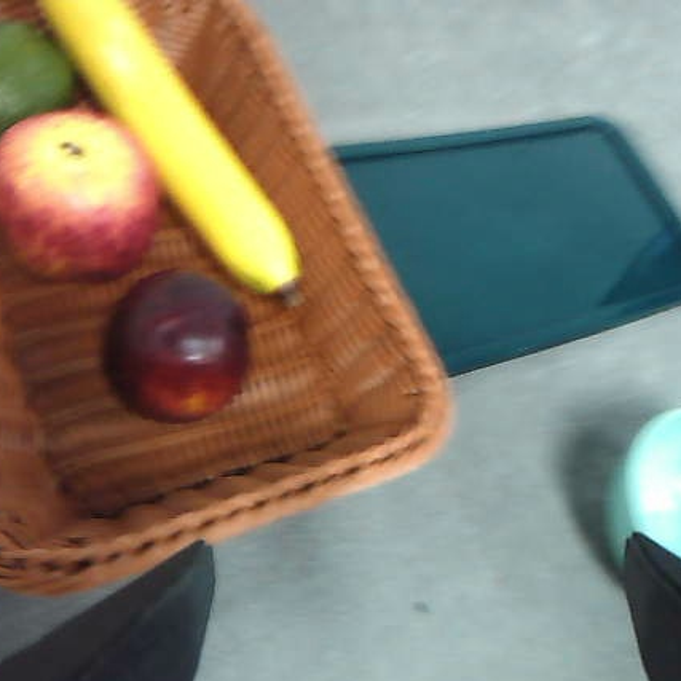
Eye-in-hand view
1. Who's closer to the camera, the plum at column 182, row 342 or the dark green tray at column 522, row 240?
plum
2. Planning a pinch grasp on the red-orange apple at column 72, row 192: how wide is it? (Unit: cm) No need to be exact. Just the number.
7
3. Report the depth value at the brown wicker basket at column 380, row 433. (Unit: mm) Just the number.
329
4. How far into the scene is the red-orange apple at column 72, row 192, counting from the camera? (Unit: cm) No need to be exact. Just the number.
30
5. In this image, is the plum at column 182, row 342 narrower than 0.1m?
yes
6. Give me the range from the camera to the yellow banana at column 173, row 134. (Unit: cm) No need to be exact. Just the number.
35
